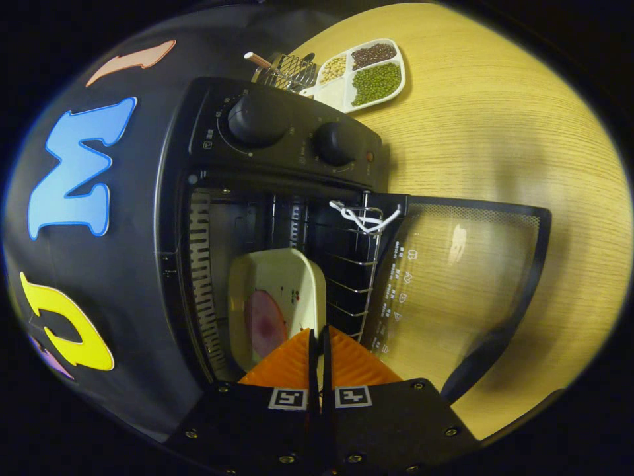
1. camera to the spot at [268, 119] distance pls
0.104 meters.
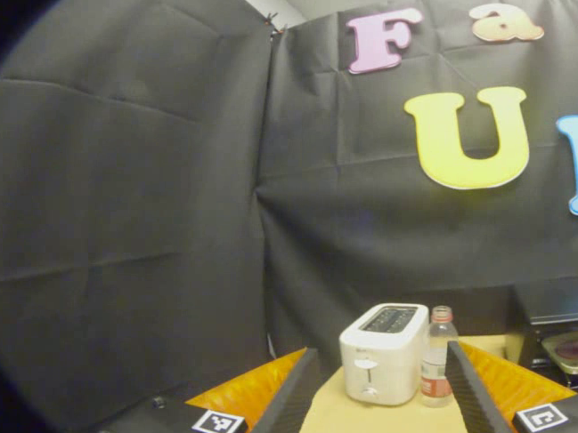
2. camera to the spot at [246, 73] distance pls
0.963 meters.
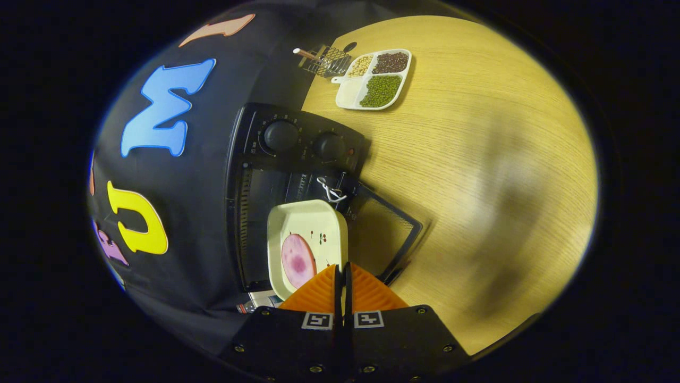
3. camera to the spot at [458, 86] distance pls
0.134 meters.
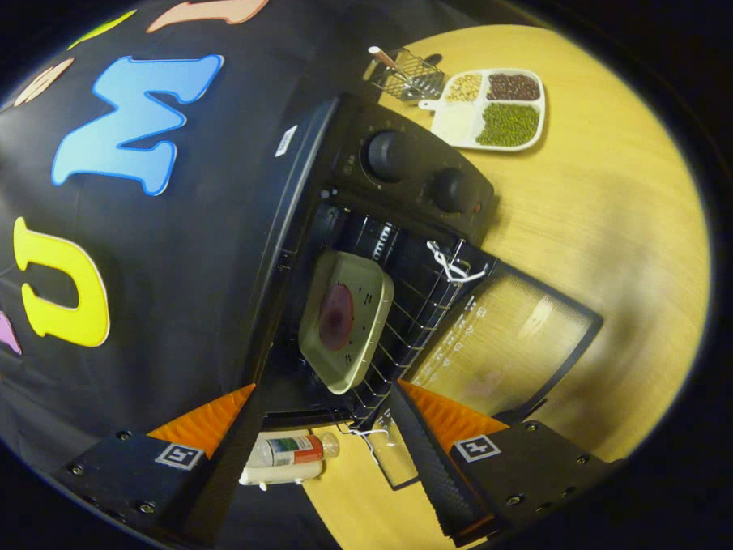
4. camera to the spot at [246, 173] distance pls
0.426 meters.
